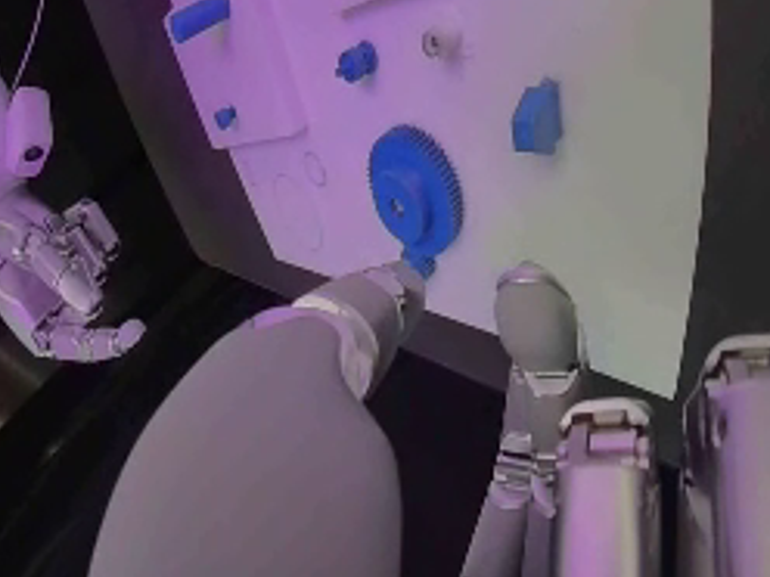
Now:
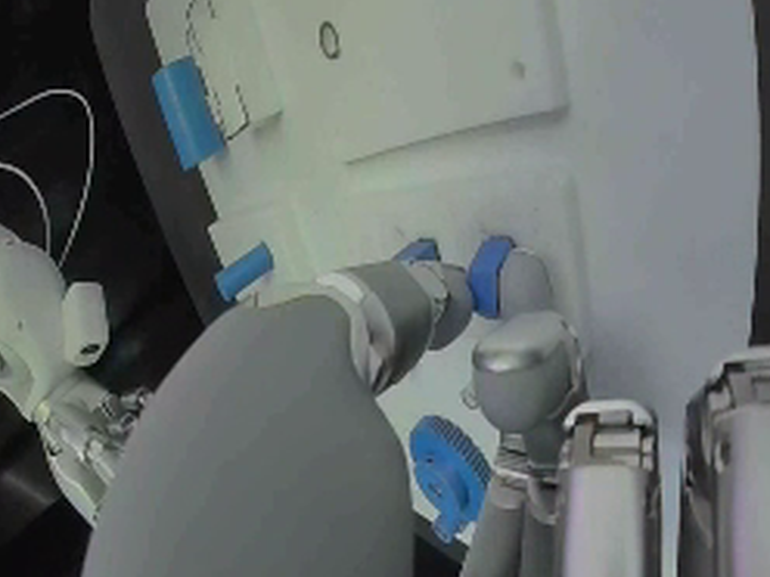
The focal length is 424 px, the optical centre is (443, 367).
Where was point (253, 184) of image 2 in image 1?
out of view
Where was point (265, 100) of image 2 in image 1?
out of view
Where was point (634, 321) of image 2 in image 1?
out of view
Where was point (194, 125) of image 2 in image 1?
out of view
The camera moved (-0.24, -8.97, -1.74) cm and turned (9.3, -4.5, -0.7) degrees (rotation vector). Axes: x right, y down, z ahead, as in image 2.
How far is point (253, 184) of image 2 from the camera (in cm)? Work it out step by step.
Match in image 1: out of view, so can't triangulate
Depth ≈ 26.3 cm
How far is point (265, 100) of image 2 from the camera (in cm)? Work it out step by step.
Match in image 1: out of view, so can't triangulate
Depth ≈ 19.2 cm
